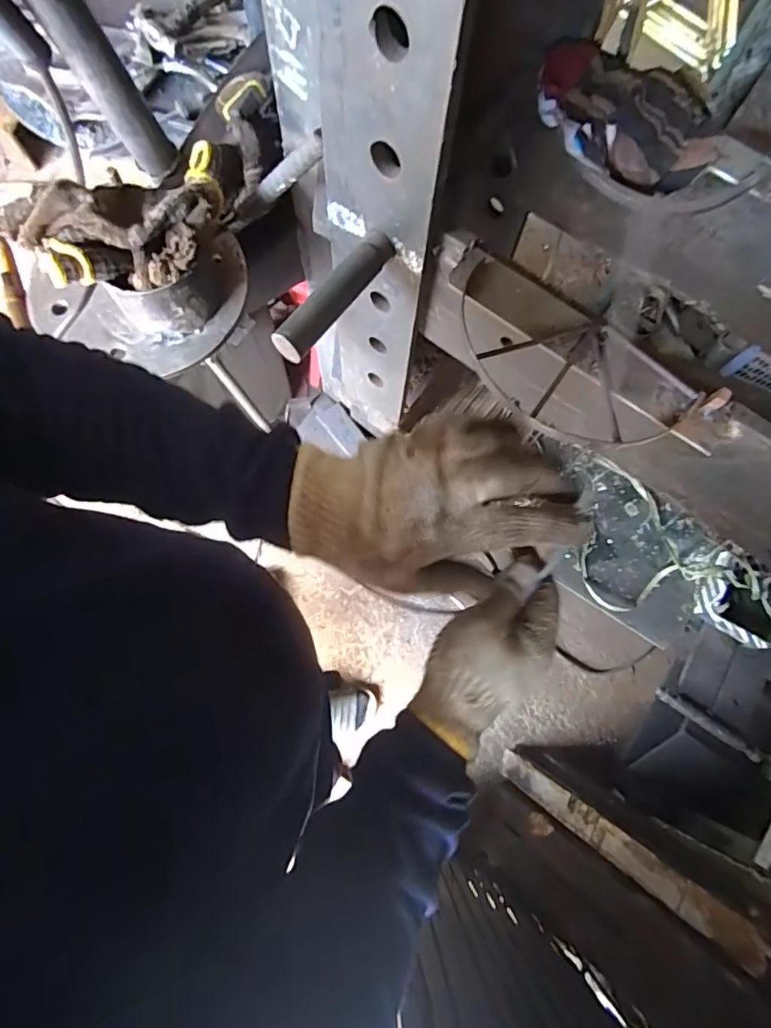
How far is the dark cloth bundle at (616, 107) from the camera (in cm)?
53.0
